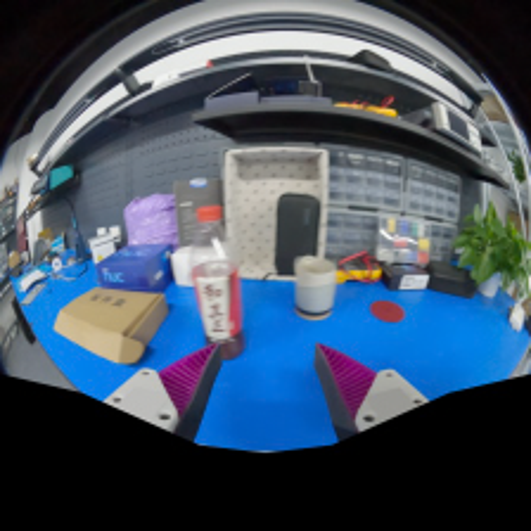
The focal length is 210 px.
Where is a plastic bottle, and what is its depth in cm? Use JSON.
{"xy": [219, 299], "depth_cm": 30.4}
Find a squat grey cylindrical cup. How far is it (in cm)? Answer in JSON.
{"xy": [316, 290], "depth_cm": 43.7}
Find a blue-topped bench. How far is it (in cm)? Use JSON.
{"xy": [285, 356], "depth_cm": 36.1}
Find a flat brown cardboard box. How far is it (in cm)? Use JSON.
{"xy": [110, 323], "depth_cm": 31.7}
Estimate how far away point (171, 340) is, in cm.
39.6
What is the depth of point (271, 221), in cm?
69.3
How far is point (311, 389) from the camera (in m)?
0.28
